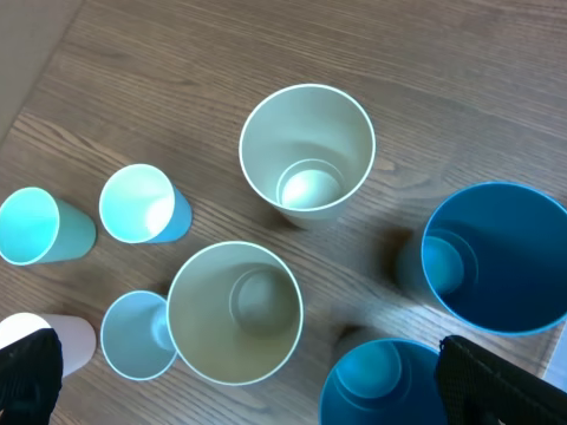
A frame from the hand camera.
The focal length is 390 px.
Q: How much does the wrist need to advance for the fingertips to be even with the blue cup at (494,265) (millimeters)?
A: 186 mm
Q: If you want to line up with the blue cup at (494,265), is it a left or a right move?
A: right
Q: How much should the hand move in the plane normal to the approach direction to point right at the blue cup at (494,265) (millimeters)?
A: 193 mm right, then 99 mm down
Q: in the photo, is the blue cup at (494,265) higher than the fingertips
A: yes
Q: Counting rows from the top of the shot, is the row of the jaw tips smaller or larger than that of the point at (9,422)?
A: smaller
